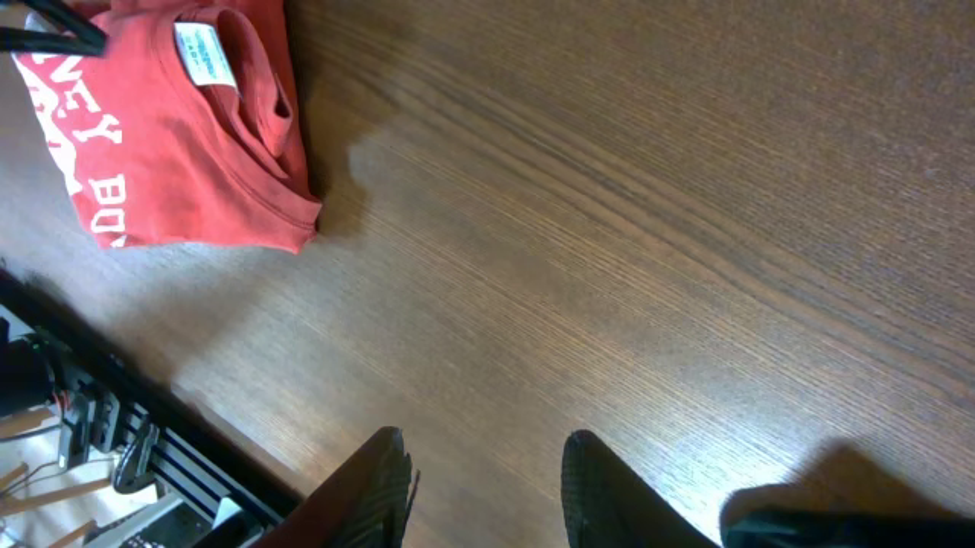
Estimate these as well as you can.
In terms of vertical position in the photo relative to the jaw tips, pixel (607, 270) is further up.
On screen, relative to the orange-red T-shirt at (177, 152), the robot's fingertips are lower.
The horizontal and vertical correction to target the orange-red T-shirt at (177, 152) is 8.2 inches to the left and 0.3 inches up.
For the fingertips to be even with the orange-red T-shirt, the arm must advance 10.3 inches.
